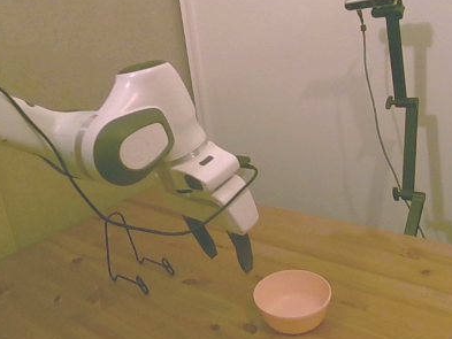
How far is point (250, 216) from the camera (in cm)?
61.5
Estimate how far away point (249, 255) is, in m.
0.687
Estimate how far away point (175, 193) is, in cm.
71.1
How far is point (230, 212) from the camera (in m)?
0.599
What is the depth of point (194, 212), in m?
0.689
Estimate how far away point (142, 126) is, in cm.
54.5
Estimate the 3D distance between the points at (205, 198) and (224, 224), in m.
0.047
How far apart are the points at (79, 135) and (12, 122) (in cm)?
8.4
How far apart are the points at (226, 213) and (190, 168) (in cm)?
7.9
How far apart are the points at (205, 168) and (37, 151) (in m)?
0.223
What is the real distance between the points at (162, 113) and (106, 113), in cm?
7.0
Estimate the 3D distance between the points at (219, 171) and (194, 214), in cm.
12.8
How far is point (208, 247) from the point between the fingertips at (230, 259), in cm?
4.4
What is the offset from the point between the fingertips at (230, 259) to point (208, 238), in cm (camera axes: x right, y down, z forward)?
-3.6, -2.9, 1.9
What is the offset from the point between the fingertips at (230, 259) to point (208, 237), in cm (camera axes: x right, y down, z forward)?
-3.6, -3.1, 1.9
